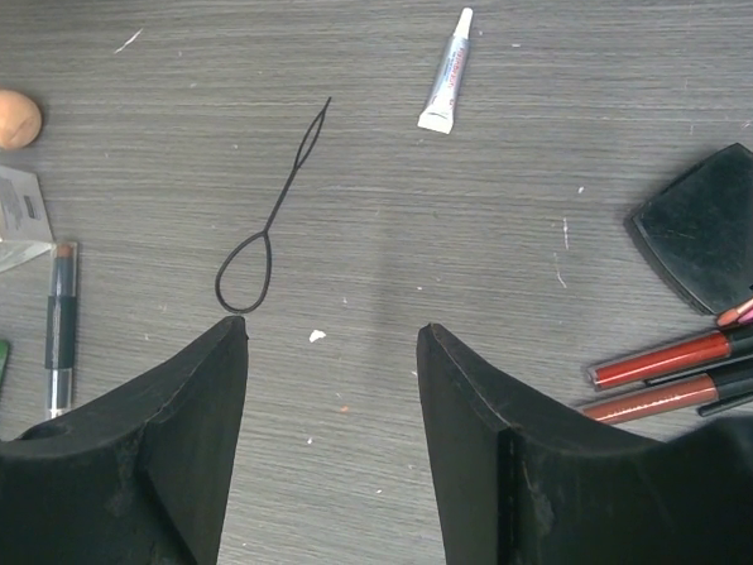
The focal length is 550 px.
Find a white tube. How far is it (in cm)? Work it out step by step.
Pixel: (446, 70)
Endpoints: (433, 130), (472, 12)
Apparent size = √((472 − 433)² + (130 − 12)²) = 124 px
Actual size ≈ 7.2 cm
Distance = focal length × actual size / apparent size = 550 × 7.2 / 124 = 31.9 cm
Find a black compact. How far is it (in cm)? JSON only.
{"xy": [727, 226], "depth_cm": 26.2}
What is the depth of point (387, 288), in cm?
32.1
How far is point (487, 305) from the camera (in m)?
0.307
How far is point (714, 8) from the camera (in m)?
0.287
